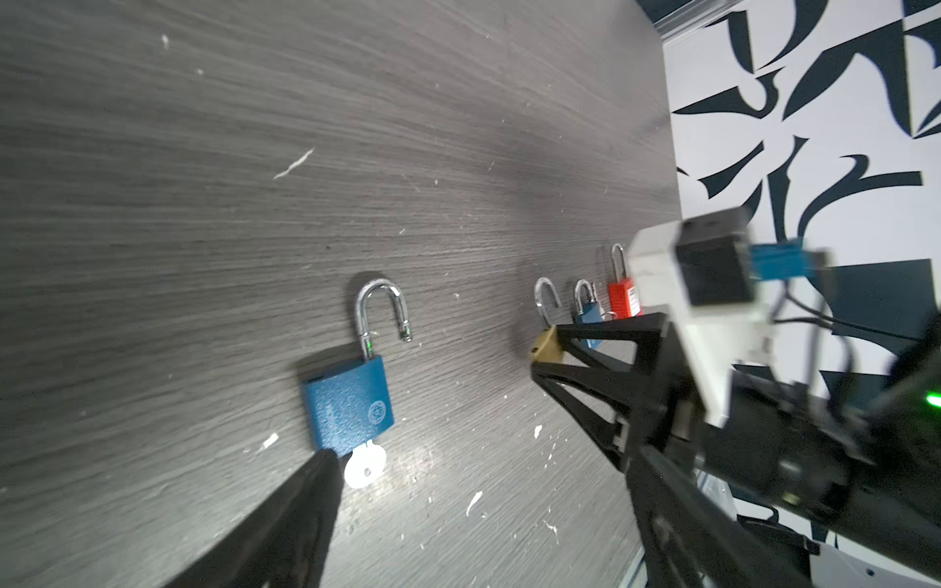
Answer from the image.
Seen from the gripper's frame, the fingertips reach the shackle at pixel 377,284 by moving 5.4cm to the left, 0.8cm up and 9.5cm forward.
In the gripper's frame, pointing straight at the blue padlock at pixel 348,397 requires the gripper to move down.
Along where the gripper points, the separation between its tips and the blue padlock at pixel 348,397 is 5.2cm.
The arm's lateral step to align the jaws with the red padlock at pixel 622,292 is 16.1cm to the right.
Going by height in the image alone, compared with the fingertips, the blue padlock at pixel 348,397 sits higher.
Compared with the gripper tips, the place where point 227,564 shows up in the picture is lower.
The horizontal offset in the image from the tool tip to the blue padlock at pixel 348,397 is 6.0cm to the left.
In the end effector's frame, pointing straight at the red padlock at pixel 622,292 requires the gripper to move down.
